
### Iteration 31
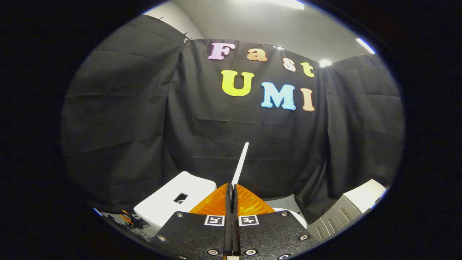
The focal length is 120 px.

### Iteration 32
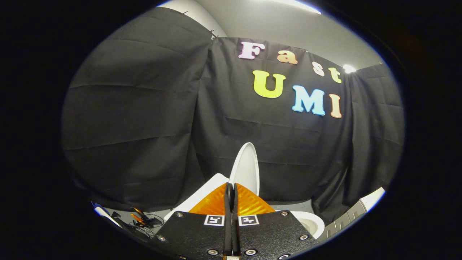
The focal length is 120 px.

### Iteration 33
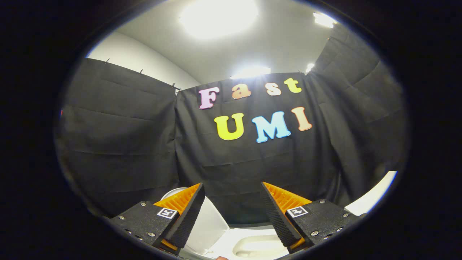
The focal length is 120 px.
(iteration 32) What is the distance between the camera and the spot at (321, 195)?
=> 1020 mm
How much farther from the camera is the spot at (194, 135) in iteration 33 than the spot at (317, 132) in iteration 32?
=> 251 mm
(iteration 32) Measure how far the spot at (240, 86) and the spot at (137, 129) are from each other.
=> 935 mm
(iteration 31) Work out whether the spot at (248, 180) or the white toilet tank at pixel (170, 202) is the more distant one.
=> The spot at (248, 180)
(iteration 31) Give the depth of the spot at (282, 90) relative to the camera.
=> 1096 mm
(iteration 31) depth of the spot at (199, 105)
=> 1033 mm
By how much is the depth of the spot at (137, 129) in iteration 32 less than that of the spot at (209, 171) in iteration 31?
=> 604 mm
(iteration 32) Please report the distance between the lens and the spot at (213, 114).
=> 1027 mm
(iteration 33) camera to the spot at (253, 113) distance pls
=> 1314 mm
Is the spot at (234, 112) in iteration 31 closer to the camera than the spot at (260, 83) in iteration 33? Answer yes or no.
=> Yes
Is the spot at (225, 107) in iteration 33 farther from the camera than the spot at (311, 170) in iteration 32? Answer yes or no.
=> Yes
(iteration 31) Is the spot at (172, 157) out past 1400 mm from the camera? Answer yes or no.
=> No
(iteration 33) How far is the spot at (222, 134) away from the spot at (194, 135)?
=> 321 mm
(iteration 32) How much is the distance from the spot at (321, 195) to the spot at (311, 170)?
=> 529 mm
